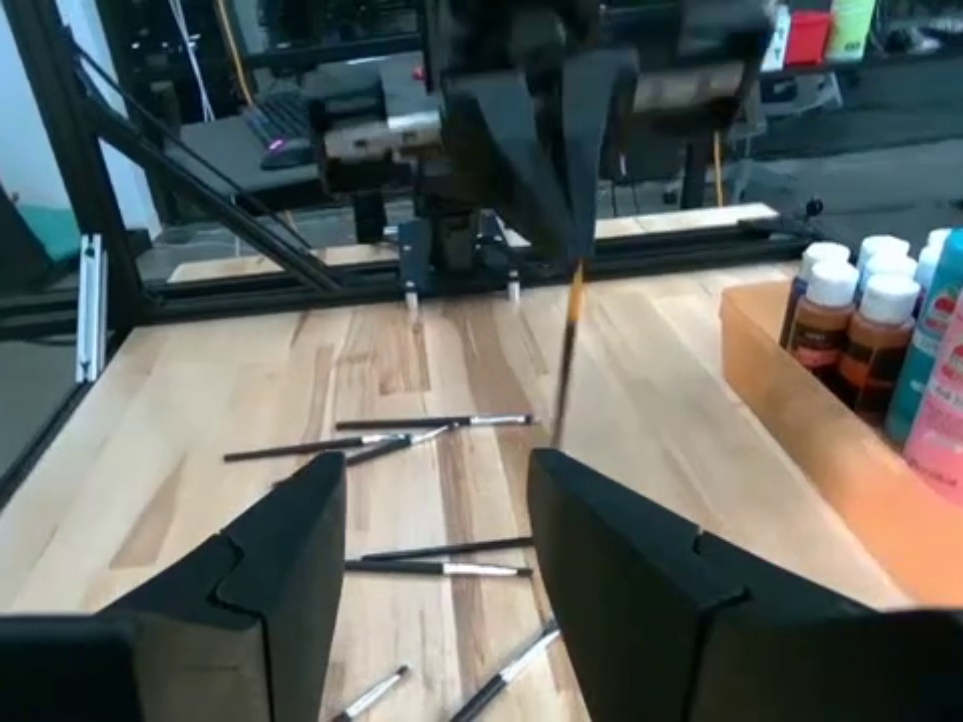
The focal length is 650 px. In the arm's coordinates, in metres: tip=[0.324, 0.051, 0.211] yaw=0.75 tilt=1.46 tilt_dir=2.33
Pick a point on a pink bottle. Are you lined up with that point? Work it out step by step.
Pink bottle: pixel (959, 450)
Going straight down, the gripper lands: below the picture
Gap right in the picture ~ 0.277 m
Gap up in the picture ~ 0.198 m
Picture right, in the arm's axes = (cos(yaw), sin(yaw)) = (cos(0.75), sin(0.75)) = (0.732, 0.682)
Picture up, in the arm's axes = (-sin(yaw), cos(yaw)) = (-0.682, 0.732)
Move = gap right * picture right + gap up * picture up = 0.277 * (0.732, 0.682) + 0.198 * (-0.682, 0.732) = (0.068, 0.334) m
Target = tip + move = (0.324, 0.051) + (0.068, 0.334) = (0.392, 0.385) m
Distance to move = sqrt(0.068**2 + 0.334**2) = 0.341 m
Lined up (within 0.02 m)? 0.341 >= 0.02, so no
